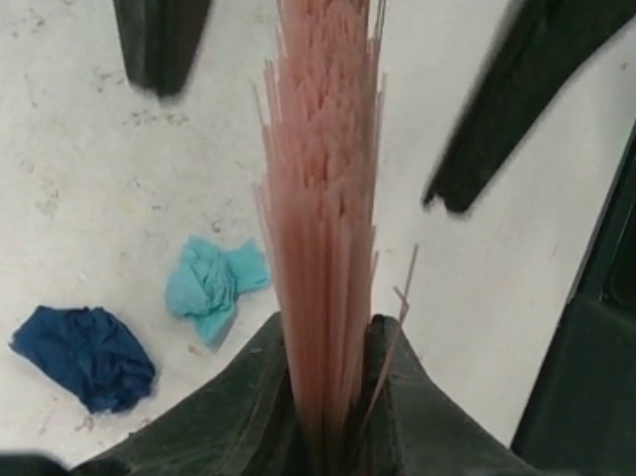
How wide is the dark blue scrap at pixel x=84, y=348 where the fingers would close on it, in inches? -> 1.5 inches
Actual length of the dark blue scrap at pixel x=84, y=348, please. (Unit: inches) -> 2.5 inches
